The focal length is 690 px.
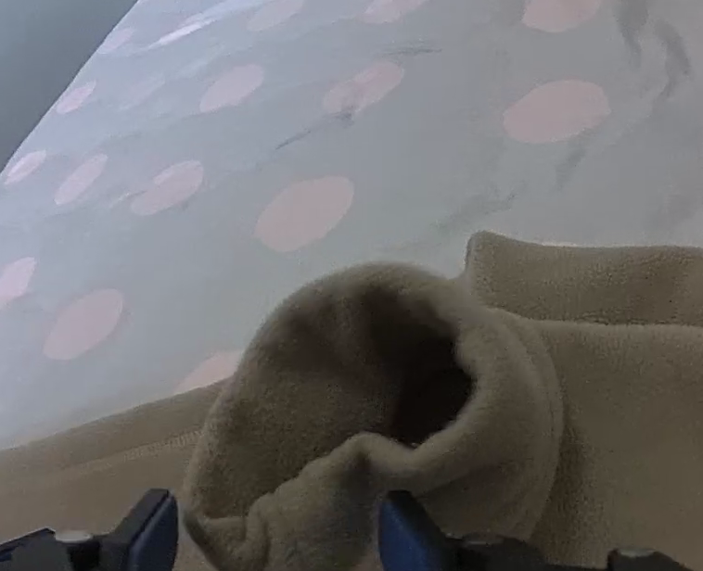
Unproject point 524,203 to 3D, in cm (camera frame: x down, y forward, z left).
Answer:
(-4.9, 39.8, -10.1)

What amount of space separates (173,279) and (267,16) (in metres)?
0.421

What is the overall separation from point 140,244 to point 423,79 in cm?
26.2

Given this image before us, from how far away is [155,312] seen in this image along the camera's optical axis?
475 mm

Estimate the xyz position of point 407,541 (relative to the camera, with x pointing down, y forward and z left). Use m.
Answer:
(0.039, 0.103, -0.009)

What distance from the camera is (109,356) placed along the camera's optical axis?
0.464m

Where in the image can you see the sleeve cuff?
(367,384)

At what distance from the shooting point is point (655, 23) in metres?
0.463

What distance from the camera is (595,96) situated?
43.7cm

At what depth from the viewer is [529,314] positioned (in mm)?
258

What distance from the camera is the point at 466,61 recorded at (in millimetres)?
526

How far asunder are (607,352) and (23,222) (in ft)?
2.190

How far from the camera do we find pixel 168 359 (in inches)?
17.06

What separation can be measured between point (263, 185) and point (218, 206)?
0.040 m

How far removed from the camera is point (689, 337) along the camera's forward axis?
205mm

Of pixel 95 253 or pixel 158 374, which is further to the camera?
pixel 95 253

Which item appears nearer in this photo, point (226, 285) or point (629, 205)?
point (629, 205)

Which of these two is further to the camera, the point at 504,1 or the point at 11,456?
the point at 504,1
